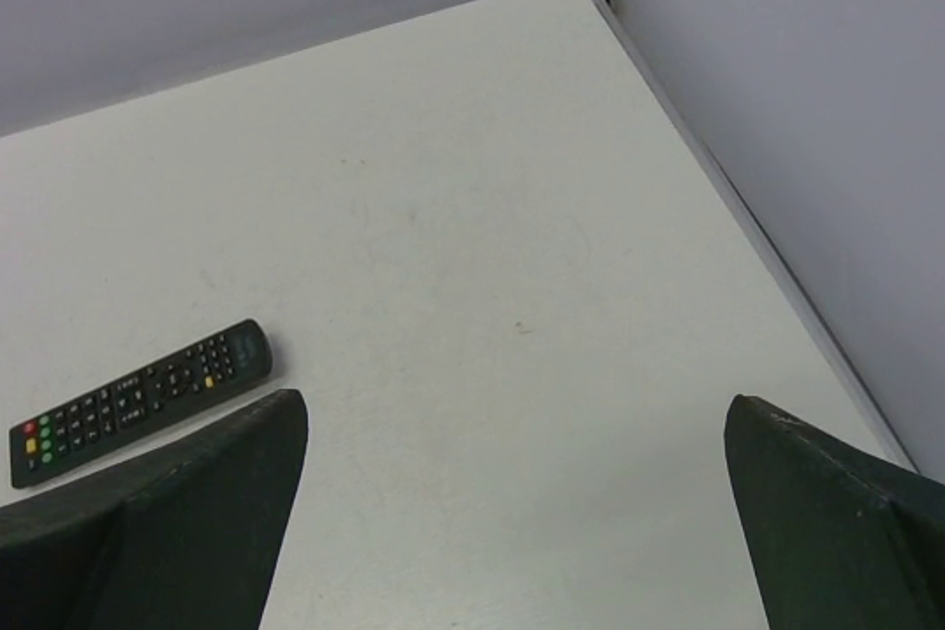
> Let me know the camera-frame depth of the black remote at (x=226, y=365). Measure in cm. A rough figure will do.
The camera is 47 cm from the black remote at (x=226, y=365).
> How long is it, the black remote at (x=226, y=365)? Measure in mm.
around 185 mm
